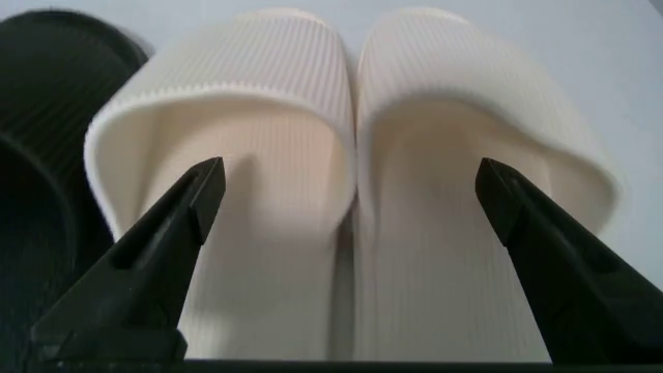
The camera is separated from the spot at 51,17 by 17.5 cm.
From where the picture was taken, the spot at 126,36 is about 18.6 cm away.
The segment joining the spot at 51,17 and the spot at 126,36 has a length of 3.4 cm.
